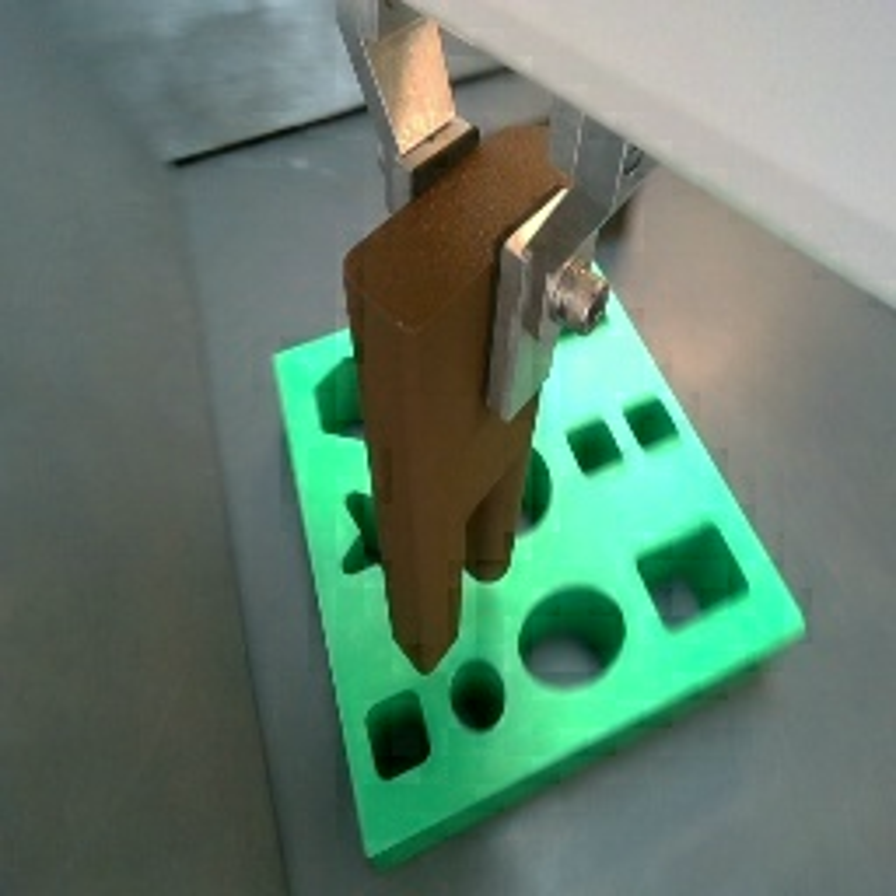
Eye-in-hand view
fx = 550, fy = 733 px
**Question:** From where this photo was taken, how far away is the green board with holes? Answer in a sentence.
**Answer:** The z-distance from the camera to the green board with holes is 0.283 m.

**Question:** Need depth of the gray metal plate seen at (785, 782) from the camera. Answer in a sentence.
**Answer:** From the lens, the gray metal plate seen at (785, 782) is about 0.286 m away.

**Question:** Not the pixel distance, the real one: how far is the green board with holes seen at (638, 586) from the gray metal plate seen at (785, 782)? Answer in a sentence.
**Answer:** The actual distance between the green board with holes seen at (638, 586) and the gray metal plate seen at (785, 782) is close to 0.112 m.

